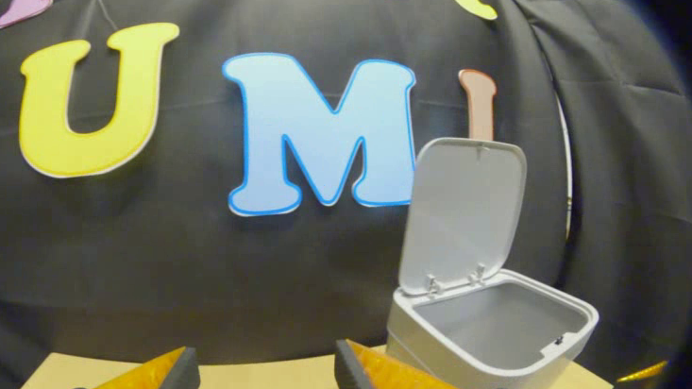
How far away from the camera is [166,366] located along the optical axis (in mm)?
94

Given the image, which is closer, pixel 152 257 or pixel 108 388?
pixel 108 388

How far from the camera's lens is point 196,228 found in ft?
1.53

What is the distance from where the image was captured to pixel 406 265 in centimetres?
34.9

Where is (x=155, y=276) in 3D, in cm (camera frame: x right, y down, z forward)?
(-33.1, 16.4, 43.7)

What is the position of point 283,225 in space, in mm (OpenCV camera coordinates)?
(-109, 61, 521)

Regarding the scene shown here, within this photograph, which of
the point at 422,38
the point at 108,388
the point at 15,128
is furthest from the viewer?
the point at 422,38

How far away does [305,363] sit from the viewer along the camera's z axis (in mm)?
545

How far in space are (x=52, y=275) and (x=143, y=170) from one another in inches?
12.30

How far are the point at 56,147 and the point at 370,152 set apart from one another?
0.59m

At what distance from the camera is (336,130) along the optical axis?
55.1 cm

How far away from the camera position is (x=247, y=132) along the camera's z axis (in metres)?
0.49

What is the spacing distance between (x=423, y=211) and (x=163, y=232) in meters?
0.41

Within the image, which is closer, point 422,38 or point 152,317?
point 152,317

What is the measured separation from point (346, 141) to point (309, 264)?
270 millimetres

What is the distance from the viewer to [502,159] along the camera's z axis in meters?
0.39

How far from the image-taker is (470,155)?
14.23 inches

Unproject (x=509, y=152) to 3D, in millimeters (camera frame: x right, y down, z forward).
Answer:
(244, -72, 394)

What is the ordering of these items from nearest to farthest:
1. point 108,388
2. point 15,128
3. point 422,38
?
point 108,388 < point 15,128 < point 422,38

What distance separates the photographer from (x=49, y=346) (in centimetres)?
33.1

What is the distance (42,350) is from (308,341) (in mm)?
637

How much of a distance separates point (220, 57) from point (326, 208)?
376 millimetres

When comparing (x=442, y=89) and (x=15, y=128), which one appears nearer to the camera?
(x=15, y=128)
